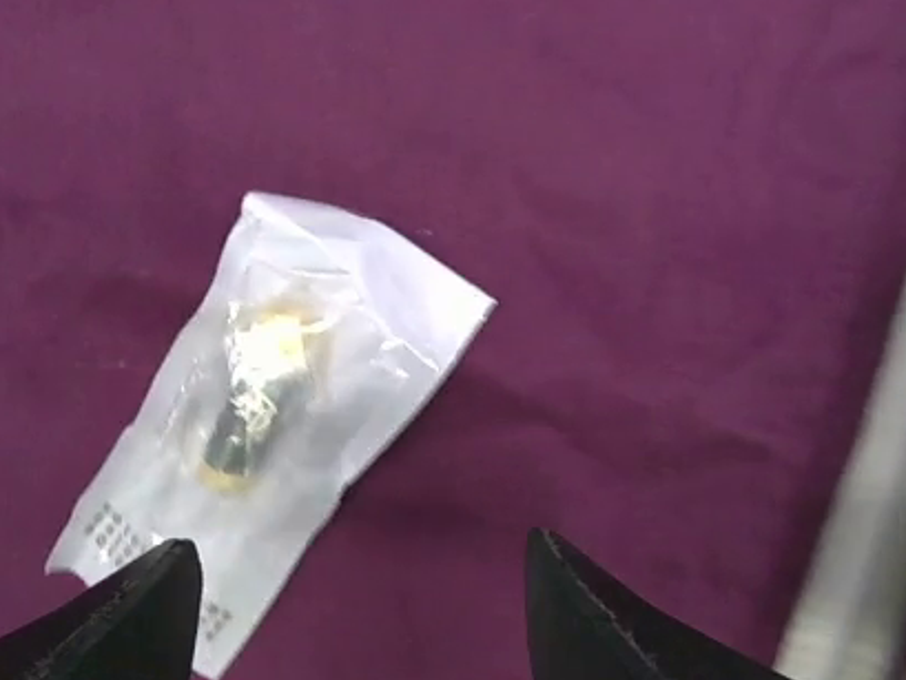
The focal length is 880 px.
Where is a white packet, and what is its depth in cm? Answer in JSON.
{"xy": [328, 328], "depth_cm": 18.6}
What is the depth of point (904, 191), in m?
0.168
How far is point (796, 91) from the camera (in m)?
0.168
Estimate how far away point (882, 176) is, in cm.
16.8
